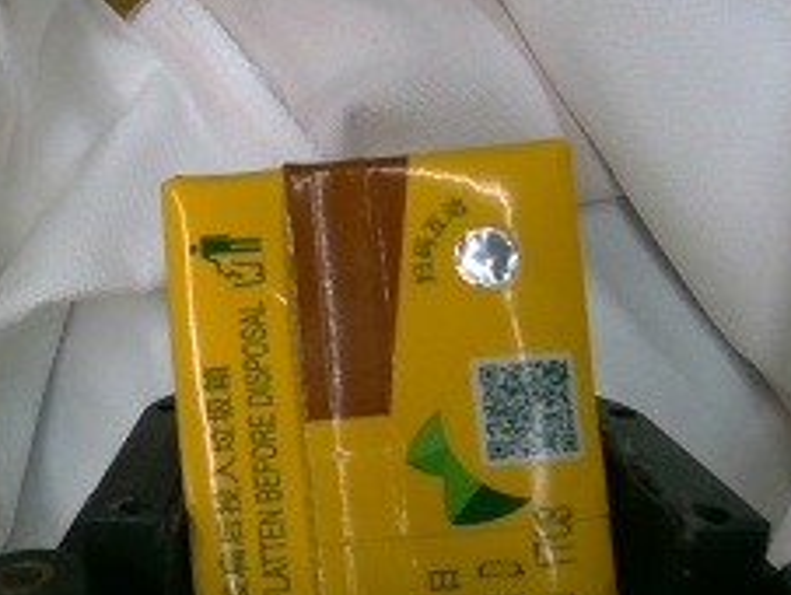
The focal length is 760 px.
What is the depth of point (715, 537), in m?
0.065
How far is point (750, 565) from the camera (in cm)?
6.7
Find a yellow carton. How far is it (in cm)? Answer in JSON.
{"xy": [397, 477], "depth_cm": 6.1}
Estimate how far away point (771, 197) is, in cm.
16.0
